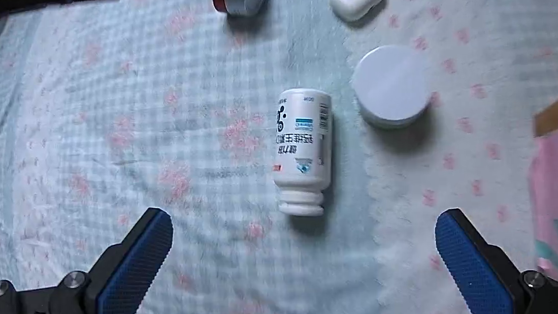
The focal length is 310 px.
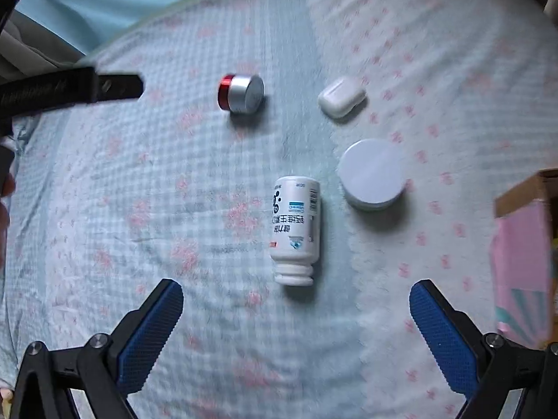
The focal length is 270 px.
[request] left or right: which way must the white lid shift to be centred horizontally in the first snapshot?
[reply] left
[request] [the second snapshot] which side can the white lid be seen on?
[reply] right
